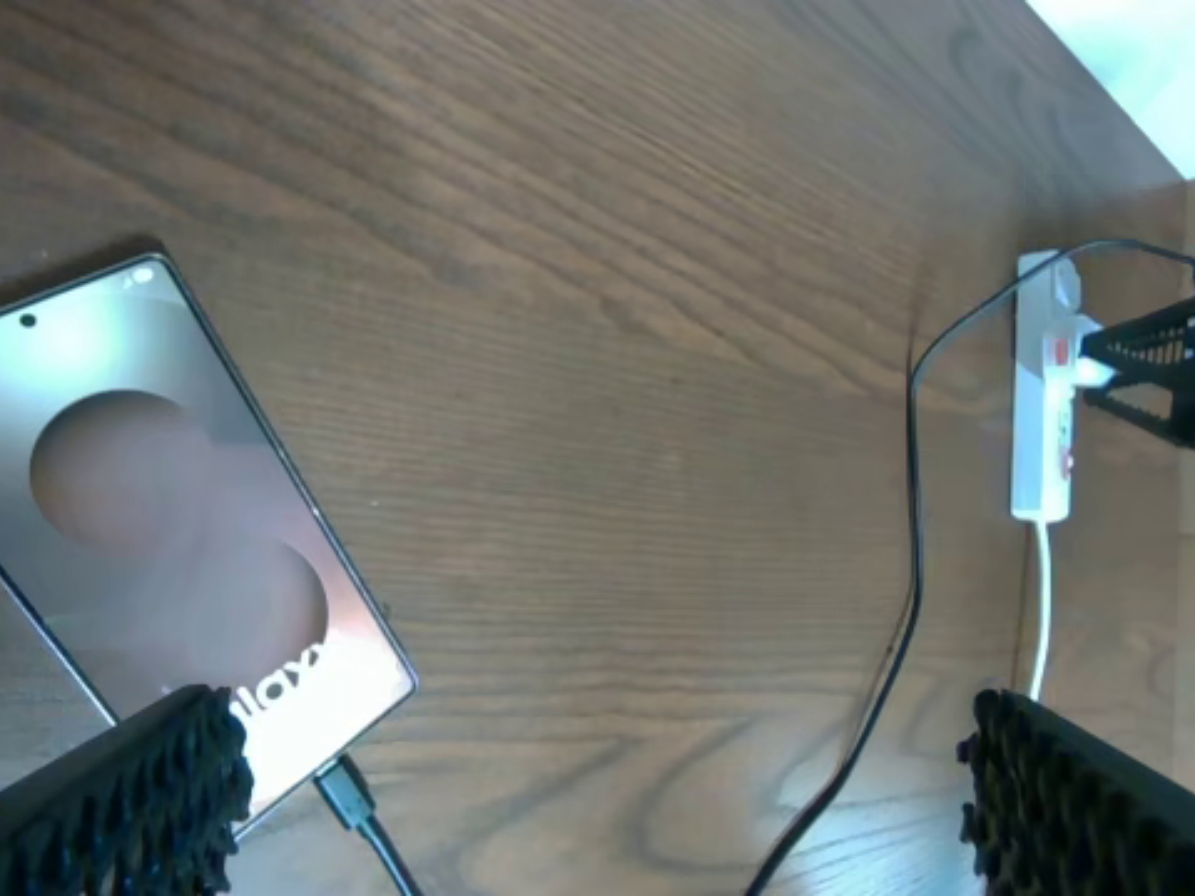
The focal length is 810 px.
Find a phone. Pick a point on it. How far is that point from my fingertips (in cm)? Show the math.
Where the fingertips would meet: at (619, 735), depth ≈ 9.5 cm
Phone: at (68, 414), depth ≈ 21.5 cm
Ahead = object depth - fingertip depth = 21.5 - 9.5 = 12.0 cm
Right of the fingertips ≈ -14.9 cm
Down from the fingertips ≈ -4.3 cm
Distance = √(ahead² + right² + down²) = √(12.0² + (-14.9)² + (-4.3)²) = 19.6 cm
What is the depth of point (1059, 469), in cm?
61.3
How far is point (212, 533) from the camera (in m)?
0.238
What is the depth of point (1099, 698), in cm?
74.3
